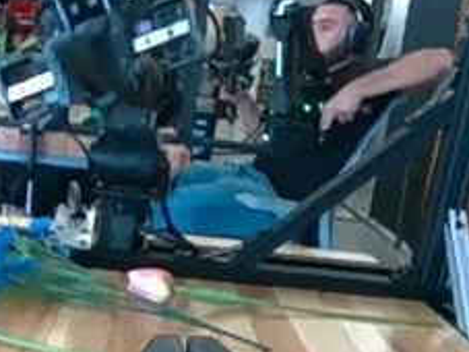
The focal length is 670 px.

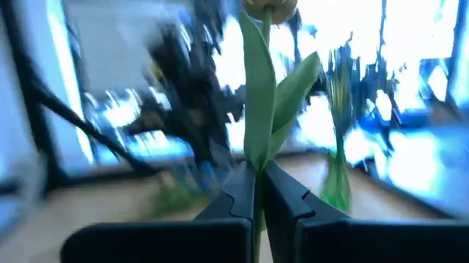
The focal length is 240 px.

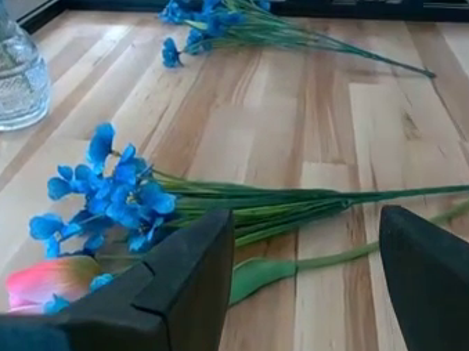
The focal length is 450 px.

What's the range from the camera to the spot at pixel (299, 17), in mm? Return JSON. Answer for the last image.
{"estimate_mm": 623}

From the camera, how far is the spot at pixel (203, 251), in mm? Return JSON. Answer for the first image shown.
{"estimate_mm": 794}

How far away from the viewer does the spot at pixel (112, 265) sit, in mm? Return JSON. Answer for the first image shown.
{"estimate_mm": 744}

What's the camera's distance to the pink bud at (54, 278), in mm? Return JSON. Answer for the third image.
{"estimate_mm": 240}

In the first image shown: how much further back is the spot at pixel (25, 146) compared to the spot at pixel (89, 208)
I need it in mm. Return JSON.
{"estimate_mm": 818}

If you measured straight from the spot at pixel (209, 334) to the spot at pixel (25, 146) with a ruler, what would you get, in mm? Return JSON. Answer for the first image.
{"estimate_mm": 1211}

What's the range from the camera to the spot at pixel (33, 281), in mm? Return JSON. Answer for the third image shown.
{"estimate_mm": 241}

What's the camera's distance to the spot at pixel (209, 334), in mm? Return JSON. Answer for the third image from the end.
{"estimate_mm": 614}

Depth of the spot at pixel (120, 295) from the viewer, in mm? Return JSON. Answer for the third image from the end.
{"estimate_mm": 656}

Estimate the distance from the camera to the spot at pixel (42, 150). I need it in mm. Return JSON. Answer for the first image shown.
{"estimate_mm": 1687}

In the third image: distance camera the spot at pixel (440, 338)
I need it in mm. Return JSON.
{"estimate_mm": 76}

